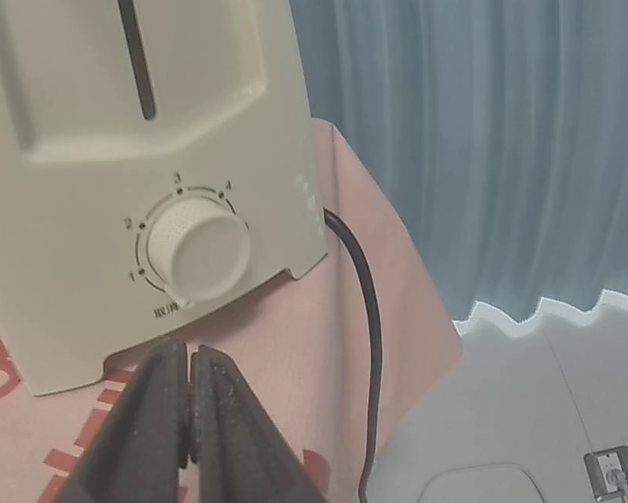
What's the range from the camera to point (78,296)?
about 10.4 cm
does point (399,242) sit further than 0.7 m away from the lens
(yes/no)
no
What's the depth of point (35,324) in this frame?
about 10.1 cm
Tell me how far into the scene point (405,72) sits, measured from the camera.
about 80.5 cm
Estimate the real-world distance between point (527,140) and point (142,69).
about 98.0 cm
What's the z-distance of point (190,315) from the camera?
about 12.9 cm
